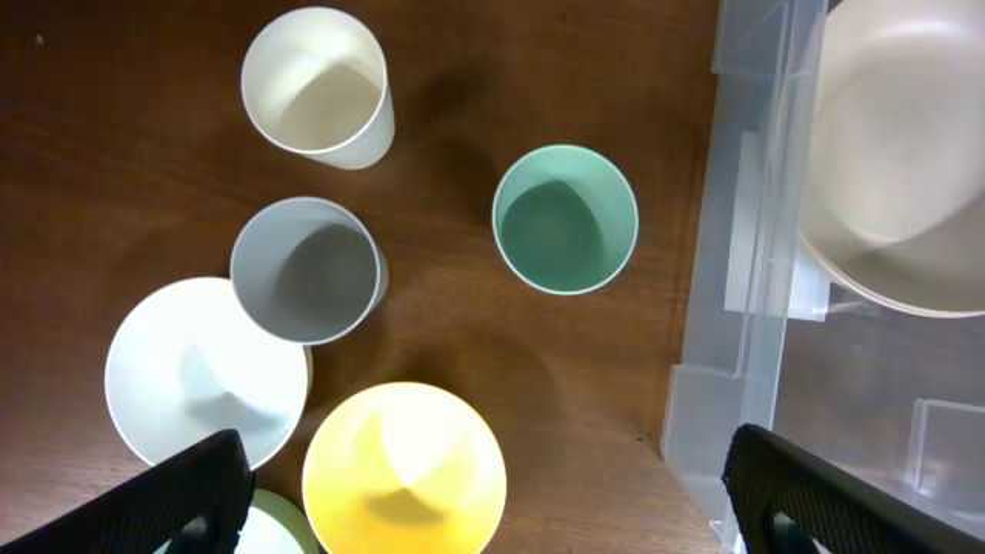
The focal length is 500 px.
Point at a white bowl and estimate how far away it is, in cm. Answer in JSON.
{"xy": [207, 376], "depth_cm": 33.5}
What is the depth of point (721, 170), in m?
0.339
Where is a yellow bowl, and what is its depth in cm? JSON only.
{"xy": [405, 468], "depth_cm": 33.7}
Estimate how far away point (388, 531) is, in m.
0.325
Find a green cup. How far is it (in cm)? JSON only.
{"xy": [565, 216], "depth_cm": 33.6}
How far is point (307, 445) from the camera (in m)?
0.338
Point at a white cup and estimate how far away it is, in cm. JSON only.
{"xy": [313, 77], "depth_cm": 31.3}
